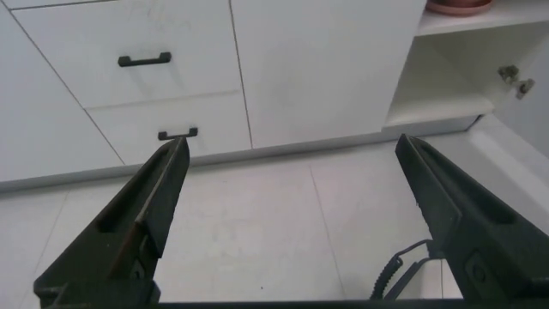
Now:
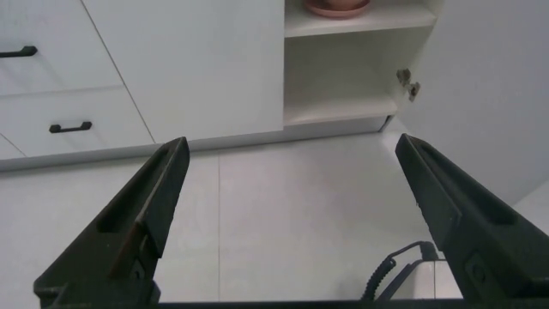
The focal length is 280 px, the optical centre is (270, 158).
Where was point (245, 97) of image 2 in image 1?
[357, 99]
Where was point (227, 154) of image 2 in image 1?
[317, 157]
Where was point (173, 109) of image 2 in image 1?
[284, 113]
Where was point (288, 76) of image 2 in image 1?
hidden
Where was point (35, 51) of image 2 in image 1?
[170, 57]
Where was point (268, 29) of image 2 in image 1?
[402, 29]
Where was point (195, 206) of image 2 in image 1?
[298, 212]
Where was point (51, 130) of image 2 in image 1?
[159, 138]
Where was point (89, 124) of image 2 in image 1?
[196, 130]
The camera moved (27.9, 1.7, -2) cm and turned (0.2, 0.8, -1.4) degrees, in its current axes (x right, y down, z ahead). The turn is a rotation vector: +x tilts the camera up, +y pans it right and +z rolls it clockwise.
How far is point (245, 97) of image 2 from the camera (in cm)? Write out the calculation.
In image 1: (357, 99)
Lens distortion: small
Corrected for the turn = (357, 99) rotated by (-0.2, -0.8, 1.4) degrees = (354, 102)
Disparity in x = 354 − 245 = 109 px
Pixels from centre = 354 − 270 = 84 px
Depth = (focal length × move right − pixels from centre × move ahead) / disparity = (280 × 27.9 − 84 × (-2)) / 109 = (7812 − (-168)) / 109 = 7980 / 109 = 73.2 cm
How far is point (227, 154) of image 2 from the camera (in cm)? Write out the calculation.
In image 1: (317, 157)
Lens distortion: small
Corrected for the turn = (317, 157) rotated by (-0.2, -0.8, 1.4) degrees = (313, 159)
Disparity in x = 313 − 227 = 86 px
Pixels from centre = 313 − 270 = 43 px
Depth = (focal length × move right − pixels from centre × move ahead) / disparity = (280 × 27.9 − 43 × (-2)) / 86 = (7812 − (-86)) / 86 = 7898 / 86 = 91.8 cm
